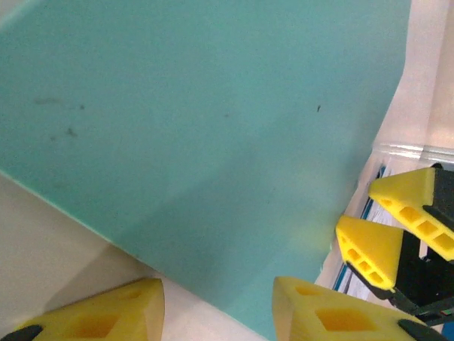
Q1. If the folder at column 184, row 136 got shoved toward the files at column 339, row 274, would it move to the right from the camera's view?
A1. Yes.

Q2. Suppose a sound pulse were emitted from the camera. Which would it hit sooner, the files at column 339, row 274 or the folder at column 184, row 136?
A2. The folder.

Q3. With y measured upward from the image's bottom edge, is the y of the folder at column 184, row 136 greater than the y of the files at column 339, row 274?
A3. Yes.

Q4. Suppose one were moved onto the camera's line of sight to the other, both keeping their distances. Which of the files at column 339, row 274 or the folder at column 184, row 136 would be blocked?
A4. The files.

